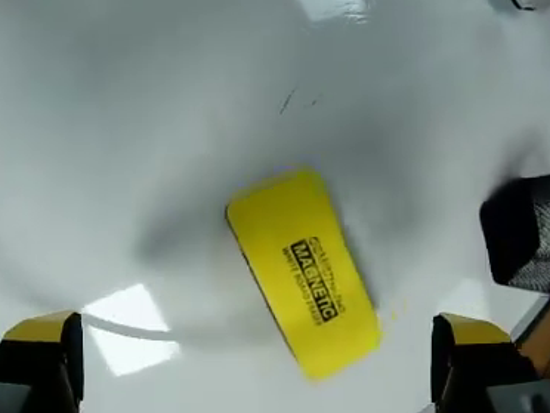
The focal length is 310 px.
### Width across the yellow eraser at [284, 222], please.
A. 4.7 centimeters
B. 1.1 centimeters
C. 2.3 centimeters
A

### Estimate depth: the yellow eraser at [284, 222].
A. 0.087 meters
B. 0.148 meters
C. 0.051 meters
B

